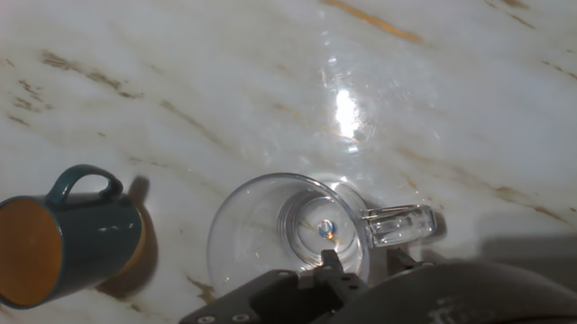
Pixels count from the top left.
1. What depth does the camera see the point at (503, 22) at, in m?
That's 0.311 m.
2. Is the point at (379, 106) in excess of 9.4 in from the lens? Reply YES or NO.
YES
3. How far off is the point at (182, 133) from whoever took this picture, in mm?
The depth is 383 mm.
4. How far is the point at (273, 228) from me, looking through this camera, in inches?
Depth: 11.9 in.
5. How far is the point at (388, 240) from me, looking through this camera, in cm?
Close to 30.0 cm.
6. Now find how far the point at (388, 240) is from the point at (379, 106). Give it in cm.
My estimate is 11.0 cm.
